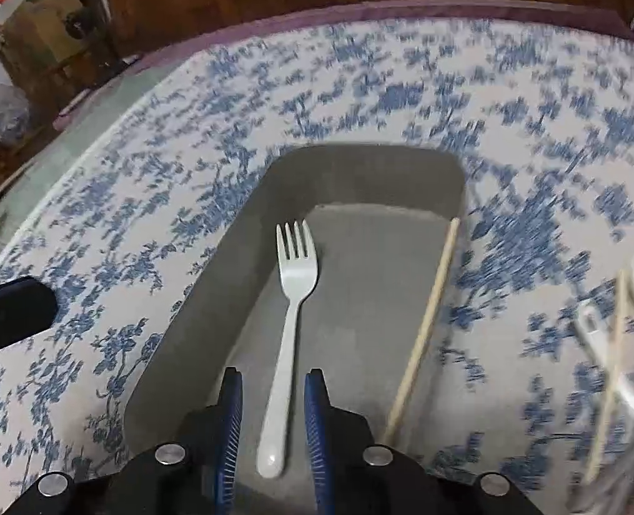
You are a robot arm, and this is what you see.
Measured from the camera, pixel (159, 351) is 0.17m away.
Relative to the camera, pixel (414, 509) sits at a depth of 0.06m.
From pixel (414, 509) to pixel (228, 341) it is 0.18m.
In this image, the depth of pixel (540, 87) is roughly 0.32m.
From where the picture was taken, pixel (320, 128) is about 0.36m away.
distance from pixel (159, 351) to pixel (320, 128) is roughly 0.27m
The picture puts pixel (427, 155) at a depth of 0.21m.
